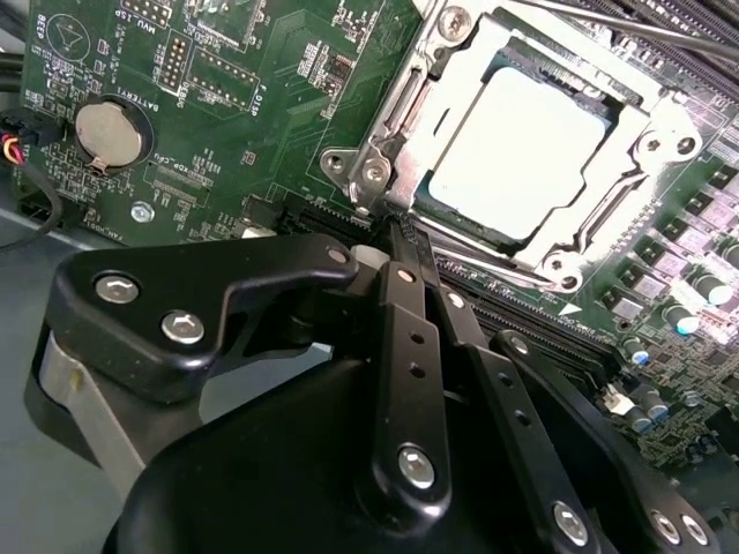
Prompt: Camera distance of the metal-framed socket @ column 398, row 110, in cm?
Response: 13.3 cm

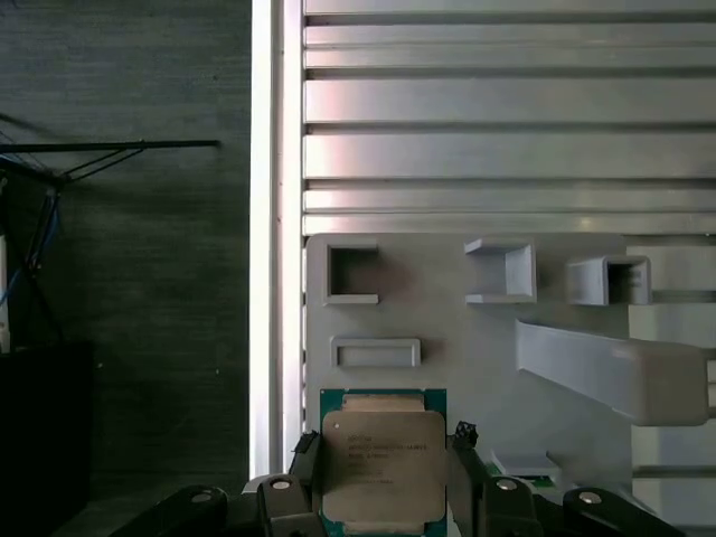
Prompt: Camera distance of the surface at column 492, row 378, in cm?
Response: 29.7 cm

